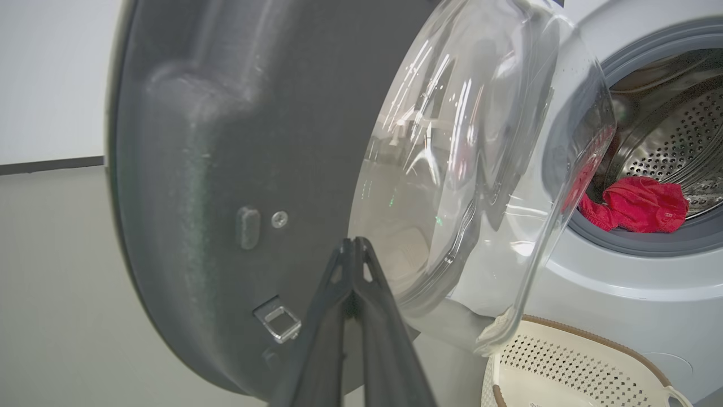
> Estimate how far the spot at pixel [553, 343] lies from the spot at pixel [555, 285] in the physical scene. Use cm.
From the spot at pixel [555, 285] to the spot at pixel [553, 343] it is 11.2 cm.
> How much is the distance from the spot at pixel [71, 303] to the spot at pixel [72, 327], in cm?
In the real scene, the spot at pixel [71, 303] and the spot at pixel [72, 327] are separated by 7.5 cm, point to point.
> How far is the spot at pixel [609, 50] located from the spot at pixel [661, 100], in cm?
Going straight from the spot at pixel [609, 50] to the spot at pixel [661, 100] covers 37.5 cm.
